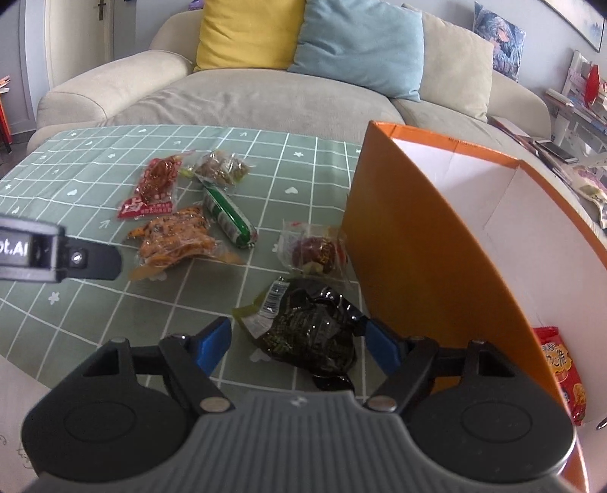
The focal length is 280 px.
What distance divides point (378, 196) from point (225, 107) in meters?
0.459

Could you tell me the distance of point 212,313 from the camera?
199 mm

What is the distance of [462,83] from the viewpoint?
795mm

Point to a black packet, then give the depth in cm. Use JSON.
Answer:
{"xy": [307, 330], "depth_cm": 17.3}

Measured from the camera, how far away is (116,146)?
0.366 meters

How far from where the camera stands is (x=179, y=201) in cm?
28.2

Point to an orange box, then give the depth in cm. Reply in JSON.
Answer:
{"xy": [417, 242], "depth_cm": 15.1}

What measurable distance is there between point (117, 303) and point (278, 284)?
13.1 cm

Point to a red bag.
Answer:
(565, 375)

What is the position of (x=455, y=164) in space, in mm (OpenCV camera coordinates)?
(154, -91, 241)

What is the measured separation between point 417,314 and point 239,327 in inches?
4.71

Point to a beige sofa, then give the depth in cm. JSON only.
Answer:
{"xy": [242, 91], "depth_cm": 57.7}

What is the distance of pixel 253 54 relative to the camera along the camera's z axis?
80.2 cm

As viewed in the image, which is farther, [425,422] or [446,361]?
[446,361]

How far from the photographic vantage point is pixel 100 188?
286mm

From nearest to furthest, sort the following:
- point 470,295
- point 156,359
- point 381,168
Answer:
point 156,359, point 470,295, point 381,168

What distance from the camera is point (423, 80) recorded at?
79.9 centimetres

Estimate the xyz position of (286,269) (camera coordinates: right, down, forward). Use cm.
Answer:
(-1.2, 1.2, 23.8)

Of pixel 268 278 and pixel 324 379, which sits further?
pixel 268 278

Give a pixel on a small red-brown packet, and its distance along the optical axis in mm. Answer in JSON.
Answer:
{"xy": [313, 252], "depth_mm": 218}

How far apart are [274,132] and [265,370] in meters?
0.388

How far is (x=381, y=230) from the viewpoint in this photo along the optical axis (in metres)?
0.194
